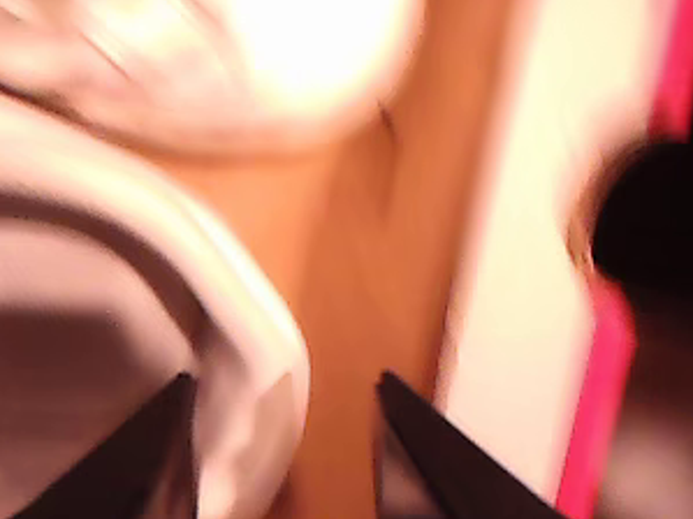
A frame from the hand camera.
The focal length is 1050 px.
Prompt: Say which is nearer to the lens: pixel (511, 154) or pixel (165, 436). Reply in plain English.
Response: In the comparison between pixel (511, 154) and pixel (165, 436), the closer to the camera is pixel (165, 436).

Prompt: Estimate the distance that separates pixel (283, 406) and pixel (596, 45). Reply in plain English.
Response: Going straight from pixel (283, 406) to pixel (596, 45) covers 9.8 cm.

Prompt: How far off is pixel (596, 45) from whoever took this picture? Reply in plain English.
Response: The distance between the lens and pixel (596, 45) is 21.8 cm.

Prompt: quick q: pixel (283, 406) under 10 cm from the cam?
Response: No.

